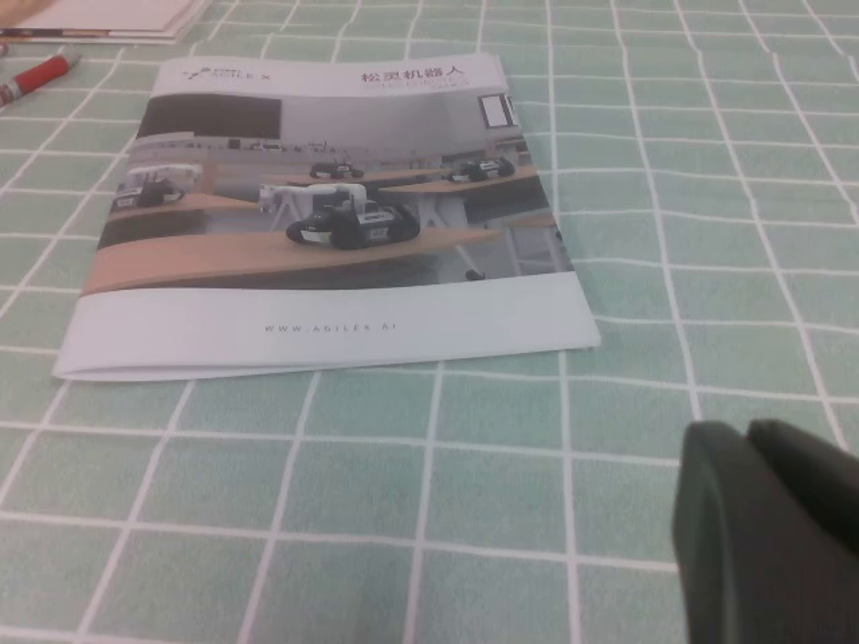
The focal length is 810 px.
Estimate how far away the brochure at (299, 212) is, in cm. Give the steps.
Real size ≈ 21.2 cm
Endpoints: (106, 222), (547, 201)
Size in the image = sqrt((547 - 106)^2 + (222 - 201)^2) = 441 px
Distance from the camera = focal length * real size / size in the image = 810 * 21.2 / 441 = 38.9 cm
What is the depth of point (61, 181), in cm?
43.5
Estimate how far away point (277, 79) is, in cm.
50.6
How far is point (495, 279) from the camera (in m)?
0.356
